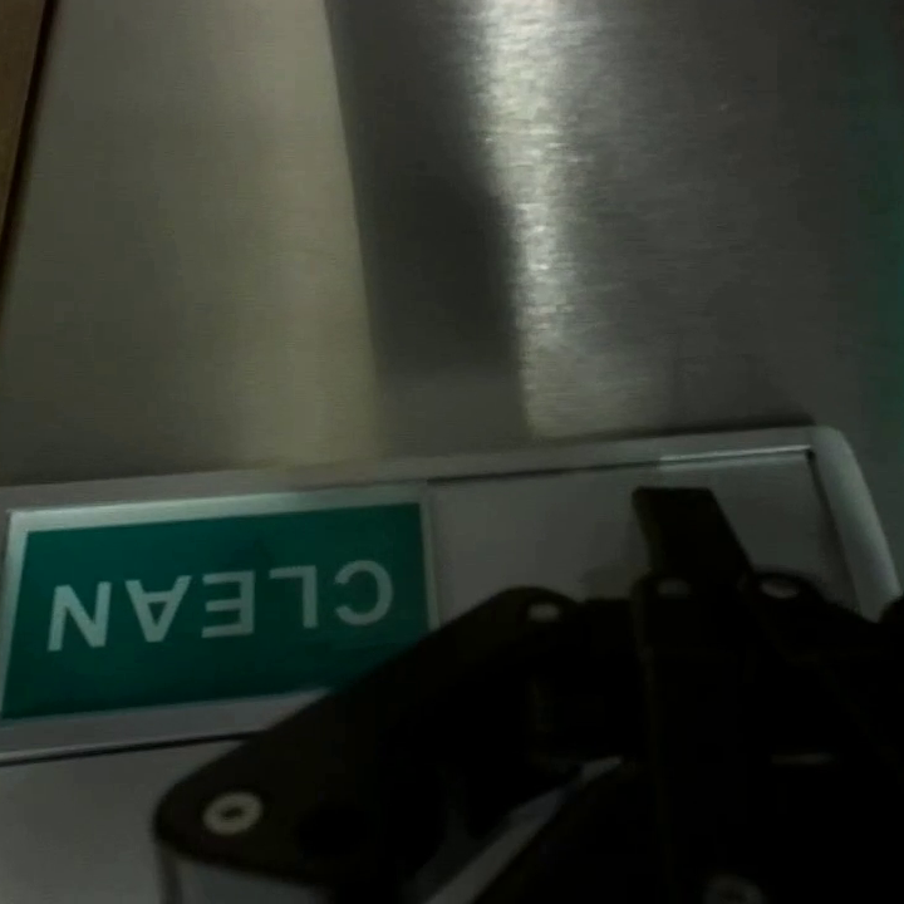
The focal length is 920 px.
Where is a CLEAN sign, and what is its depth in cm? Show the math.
Pixel: (359, 539)
Edge pixels: (0, 619), (429, 588)
Size in pixels = √((429 - 0)² + (619 - 588)²) = 430 px
Real size ≈ 7.8 cm
Distance = focal length × real size / size in pixels = 920 × 7.8 / 430 = 16.7 cm
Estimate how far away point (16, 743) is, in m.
0.156
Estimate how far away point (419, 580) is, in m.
0.176
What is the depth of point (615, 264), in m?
0.222
